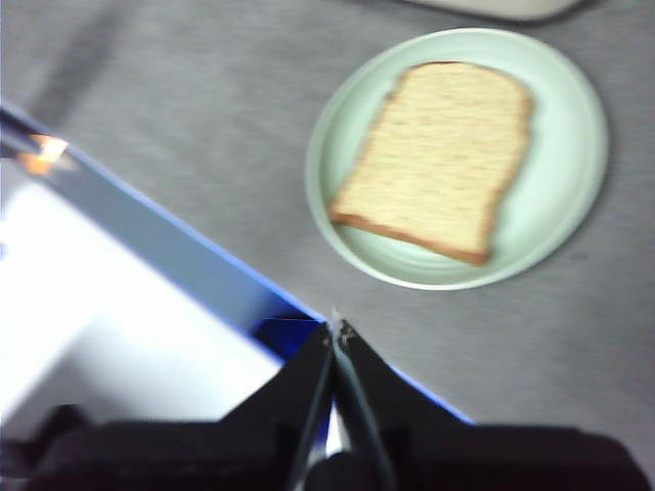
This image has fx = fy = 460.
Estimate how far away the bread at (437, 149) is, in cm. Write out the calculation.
Real size ≈ 14.2 cm
Edge pixels: (406, 240), (468, 63)
Size in pixels = √((468 − 406)² + (240 − 63)²) = 188 px
Distance from the camera = focal length × real size ÷ size in pixels = 460 × 14.2 ÷ 188 = 34.7 cm
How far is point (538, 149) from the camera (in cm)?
32.6
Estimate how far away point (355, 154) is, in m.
0.366
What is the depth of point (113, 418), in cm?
37.9
